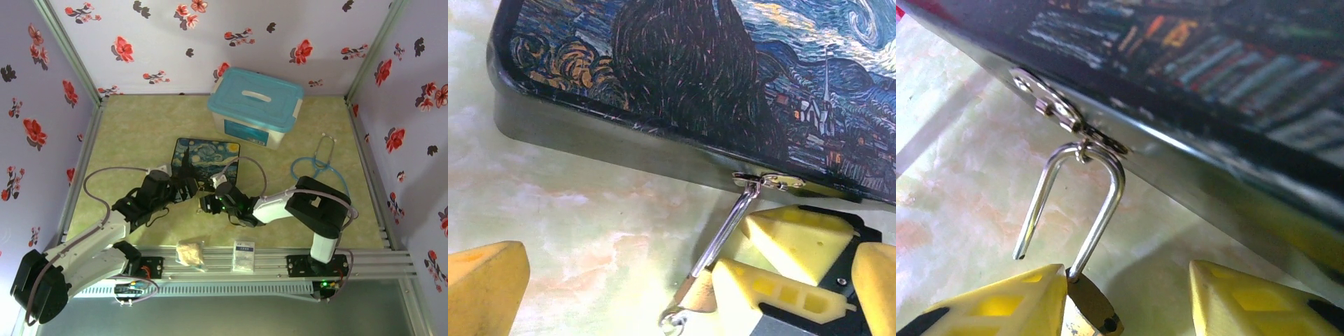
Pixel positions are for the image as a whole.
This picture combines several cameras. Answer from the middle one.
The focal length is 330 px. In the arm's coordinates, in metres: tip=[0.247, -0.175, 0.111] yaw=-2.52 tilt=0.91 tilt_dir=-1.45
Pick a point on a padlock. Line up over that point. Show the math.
Padlock: at (706, 290)
Where the gripper would land: (594, 229)
Gap right in the picture ≈ 0.062 m
Gap up in the picture ≈ -0.033 m
Picture right, in the arm's axes = (cos(yaw), sin(yaw)) = (cos(-2.52), sin(-2.52)) = (-0.813, -0.582)
Picture up, in the arm's axes = (-sin(yaw), cos(yaw)) = (0.582, -0.813)
Move = gap right × picture right + gap up × picture up = 0.062 × (-0.813, -0.582) + (-0.033) × (0.582, -0.813) = (-0.070, -0.009) m
Goal = tip + move = (0.247, -0.175) + (-0.070, -0.009) = (0.177, -0.184) m
Length of the move = √((-0.070)² + (-0.009)²) = 0.071 m
Already lined up (within 0.02 m)? 0.071 ≥ 0.02, so no
